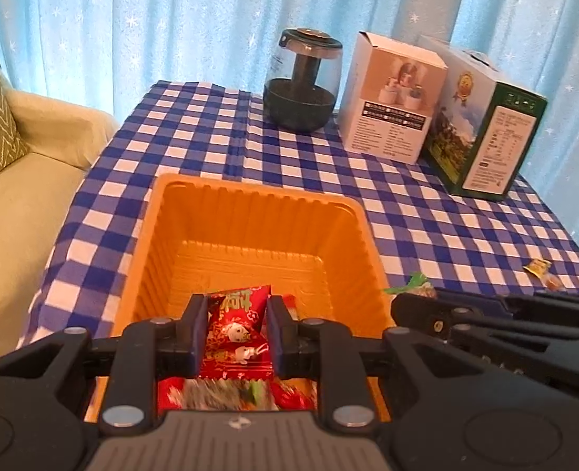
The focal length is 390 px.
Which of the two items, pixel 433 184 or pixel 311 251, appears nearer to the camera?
pixel 311 251

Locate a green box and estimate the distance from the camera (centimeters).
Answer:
(486, 128), 53.5 centimeters

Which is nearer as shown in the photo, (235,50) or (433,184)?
(433,184)

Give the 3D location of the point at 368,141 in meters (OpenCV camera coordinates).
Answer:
(0.134, -0.155, 0.635)

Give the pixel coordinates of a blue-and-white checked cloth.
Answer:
(434, 212)

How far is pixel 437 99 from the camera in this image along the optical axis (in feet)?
1.925

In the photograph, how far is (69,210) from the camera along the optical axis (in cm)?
38.8

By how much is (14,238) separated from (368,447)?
0.935 m

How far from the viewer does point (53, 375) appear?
0.066 m

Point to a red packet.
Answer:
(236, 328)

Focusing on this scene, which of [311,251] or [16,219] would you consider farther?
[16,219]

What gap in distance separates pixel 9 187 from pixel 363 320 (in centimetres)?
97.0

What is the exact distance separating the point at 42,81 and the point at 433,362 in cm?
136.0

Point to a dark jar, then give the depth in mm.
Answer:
(305, 86), 628 mm

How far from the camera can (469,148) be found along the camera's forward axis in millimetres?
560

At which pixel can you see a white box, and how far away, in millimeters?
(394, 102), 592 millimeters

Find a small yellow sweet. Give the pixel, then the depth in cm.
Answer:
(539,268), 50.1 cm

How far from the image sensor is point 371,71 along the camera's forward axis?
56.2cm

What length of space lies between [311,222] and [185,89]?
1.489ft

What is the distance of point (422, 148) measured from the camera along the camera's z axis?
64.4 cm

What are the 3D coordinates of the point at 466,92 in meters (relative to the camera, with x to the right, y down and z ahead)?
(0.291, -0.221, 0.556)

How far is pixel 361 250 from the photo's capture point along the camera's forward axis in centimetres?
37.2

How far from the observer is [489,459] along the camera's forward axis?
4.9 centimetres
